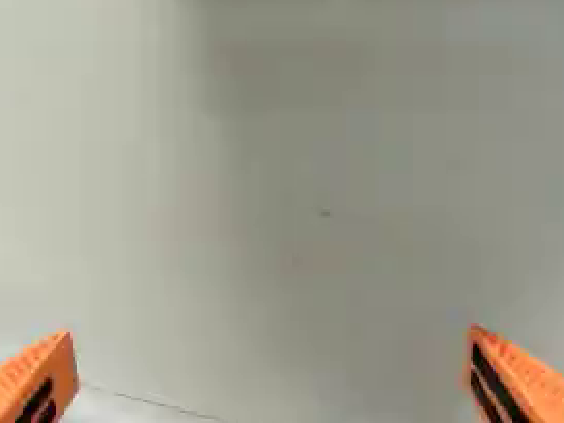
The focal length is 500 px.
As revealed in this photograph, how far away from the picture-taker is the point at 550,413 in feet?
0.42

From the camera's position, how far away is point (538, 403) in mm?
132

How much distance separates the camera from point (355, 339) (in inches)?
13.19

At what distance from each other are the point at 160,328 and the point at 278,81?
21.7 cm

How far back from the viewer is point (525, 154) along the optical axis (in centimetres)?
25.7

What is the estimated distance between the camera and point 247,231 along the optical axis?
1.060 ft

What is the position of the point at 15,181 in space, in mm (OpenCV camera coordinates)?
(-200, -22, 362)

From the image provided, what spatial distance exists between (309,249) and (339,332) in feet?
0.21

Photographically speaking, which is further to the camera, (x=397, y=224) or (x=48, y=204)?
(x=48, y=204)

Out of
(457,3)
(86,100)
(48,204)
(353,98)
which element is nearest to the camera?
(457,3)

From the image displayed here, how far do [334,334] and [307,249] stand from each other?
0.07 meters

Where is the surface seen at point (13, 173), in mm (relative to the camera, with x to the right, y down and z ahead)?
(-200, -28, 359)

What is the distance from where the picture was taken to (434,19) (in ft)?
0.80

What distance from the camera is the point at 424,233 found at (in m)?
0.29

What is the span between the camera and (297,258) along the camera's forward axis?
1.055ft

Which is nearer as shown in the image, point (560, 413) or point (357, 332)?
point (560, 413)

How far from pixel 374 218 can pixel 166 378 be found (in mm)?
232

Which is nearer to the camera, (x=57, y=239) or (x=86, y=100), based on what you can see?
(x=86, y=100)

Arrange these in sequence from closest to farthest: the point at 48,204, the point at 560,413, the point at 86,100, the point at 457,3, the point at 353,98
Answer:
the point at 560,413 → the point at 457,3 → the point at 353,98 → the point at 86,100 → the point at 48,204

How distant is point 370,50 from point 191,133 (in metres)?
0.12

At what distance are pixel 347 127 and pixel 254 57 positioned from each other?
2.54 inches

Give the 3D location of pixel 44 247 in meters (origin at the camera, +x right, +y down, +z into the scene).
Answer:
(-0.188, 0.029, 0.383)

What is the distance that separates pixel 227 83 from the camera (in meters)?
0.29
